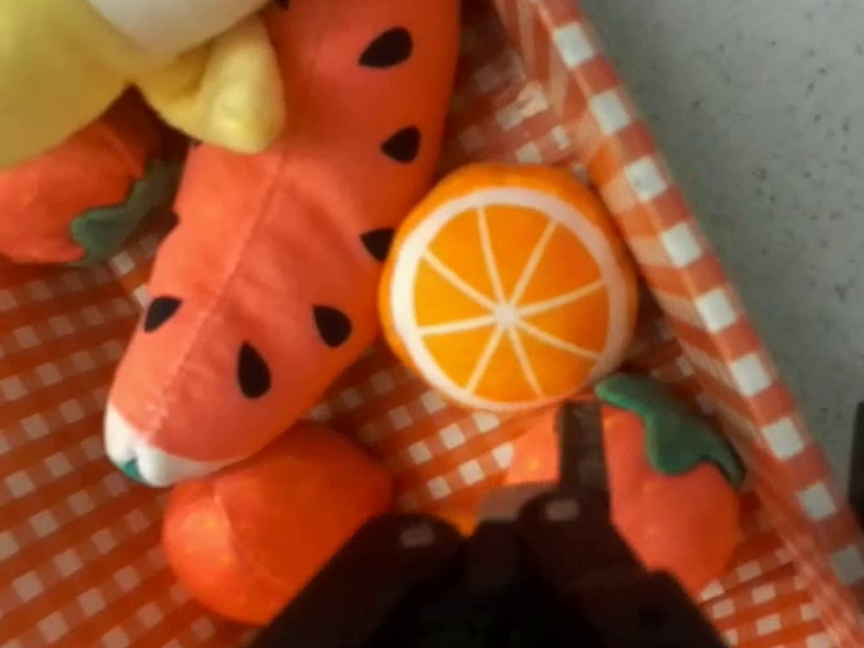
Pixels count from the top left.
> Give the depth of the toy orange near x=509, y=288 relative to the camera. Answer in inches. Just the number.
7.7
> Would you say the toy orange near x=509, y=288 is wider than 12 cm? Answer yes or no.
no
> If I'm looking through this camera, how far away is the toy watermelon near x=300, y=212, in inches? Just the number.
7.9
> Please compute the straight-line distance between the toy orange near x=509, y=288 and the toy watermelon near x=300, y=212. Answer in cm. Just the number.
4.7
